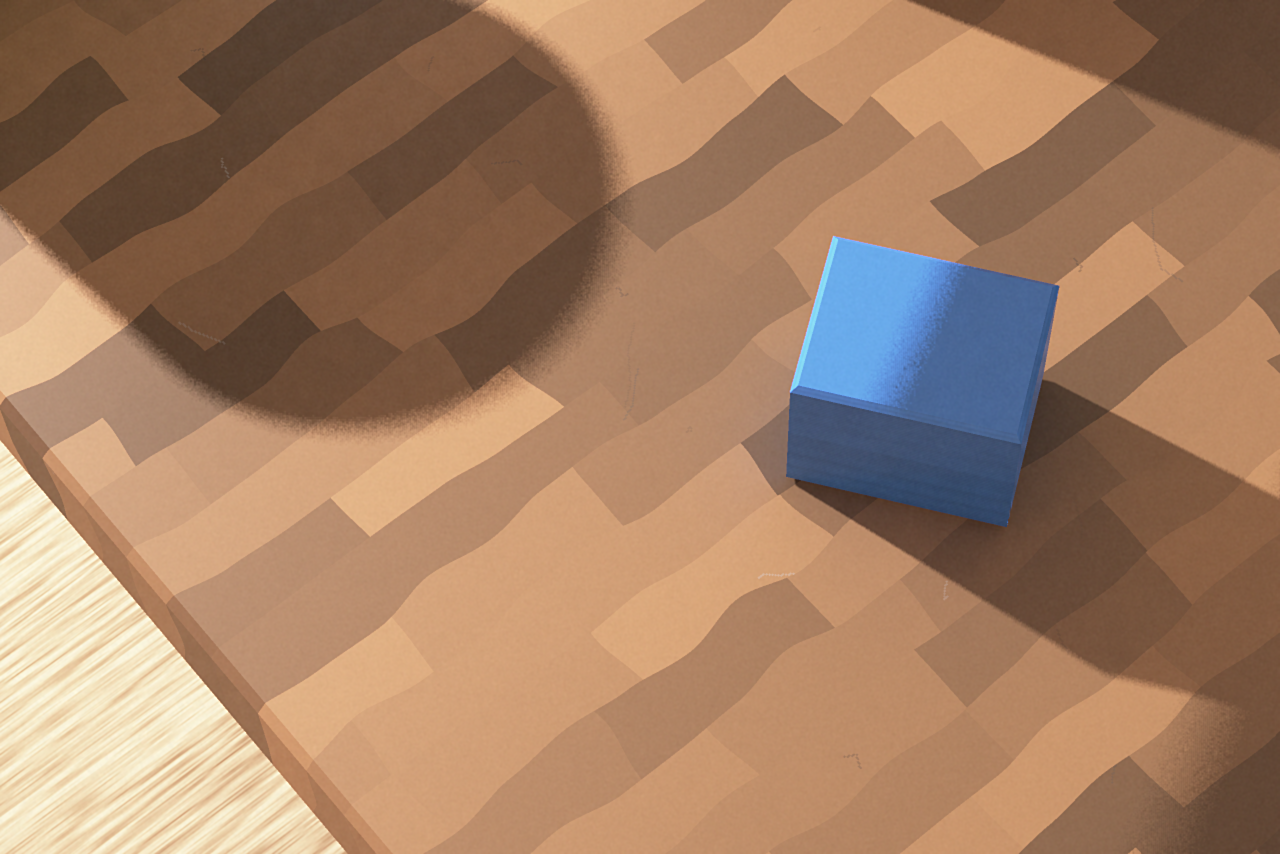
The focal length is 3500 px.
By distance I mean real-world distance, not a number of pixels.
Measured point to point, the spot at (752, 259) and the spot at (934, 301) are 6 cm apart.
The depth of the block located at (919, 380) is 64 cm.
Seen from the camera, the spot at (914, 332) lies at a depth of 65 cm.
The block located at (919, 380) and the spot at (835, 469) are 3 cm apart.
From where the picture was taken, the spot at (847, 436) is about 65 cm away.
Between the spot at (233, 161) and the spot at (933, 538), the distance is 16 cm.
Looking through the camera, the spot at (934, 301) is about 65 cm away.
